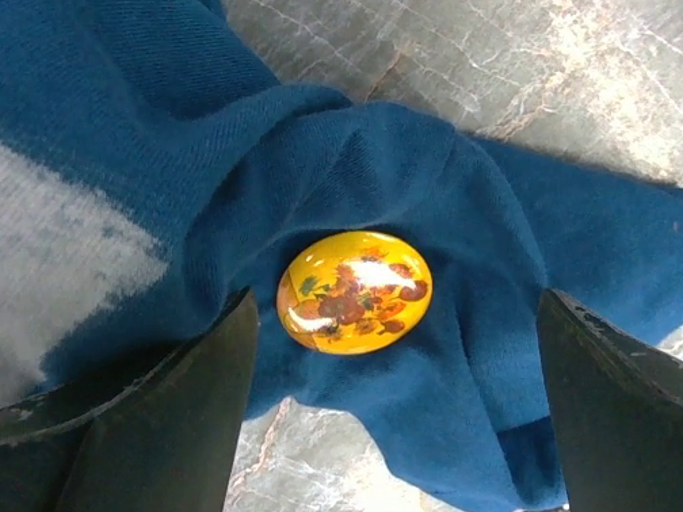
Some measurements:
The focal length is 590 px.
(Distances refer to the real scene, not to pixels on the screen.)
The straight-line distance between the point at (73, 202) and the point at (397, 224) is eight centimetres.
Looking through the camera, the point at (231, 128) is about eleven centimetres away.
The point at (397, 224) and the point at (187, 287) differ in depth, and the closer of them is the point at (187, 287).
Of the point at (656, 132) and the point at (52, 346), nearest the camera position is the point at (52, 346).
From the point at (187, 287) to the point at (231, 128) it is three centimetres.
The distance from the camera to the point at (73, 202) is nine centimetres.
